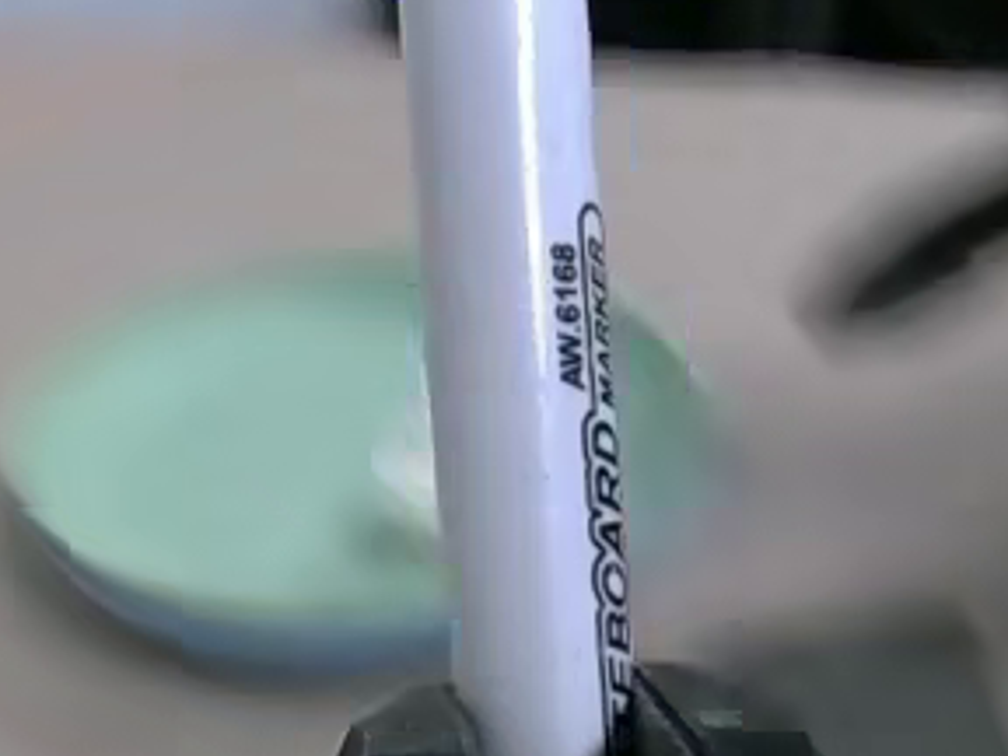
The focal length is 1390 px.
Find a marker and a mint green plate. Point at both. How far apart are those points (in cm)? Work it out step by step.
Marker: pixel (495, 36), depth ≈ 10.1 cm
Mint green plate: pixel (190, 456), depth ≈ 41.1 cm
Gap across the image ≈ 7.0 cm
Depth gap = 41.1 − 10.1 = 31.0 cm
Total distance = √(gap across the image² + depth gap²) = √(7.0² + 31.0²) = 31.8 cm
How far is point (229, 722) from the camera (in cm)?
33.2
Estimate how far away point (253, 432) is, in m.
0.420
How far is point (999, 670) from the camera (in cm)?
32.5
